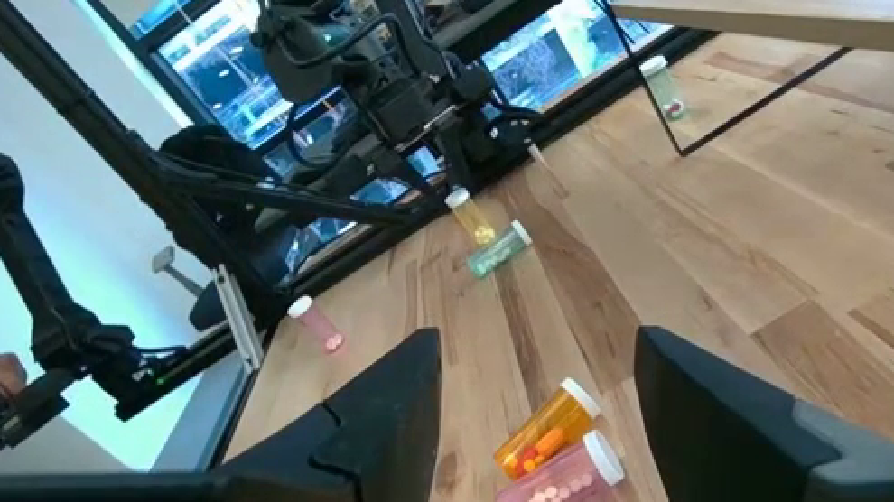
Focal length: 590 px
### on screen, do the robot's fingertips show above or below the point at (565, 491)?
above

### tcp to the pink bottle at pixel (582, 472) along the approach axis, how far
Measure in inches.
5.8 in

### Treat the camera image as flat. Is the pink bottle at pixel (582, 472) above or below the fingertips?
below

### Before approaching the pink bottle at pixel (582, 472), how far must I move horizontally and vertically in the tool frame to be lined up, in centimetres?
right by 3.6 cm, down by 15.9 cm

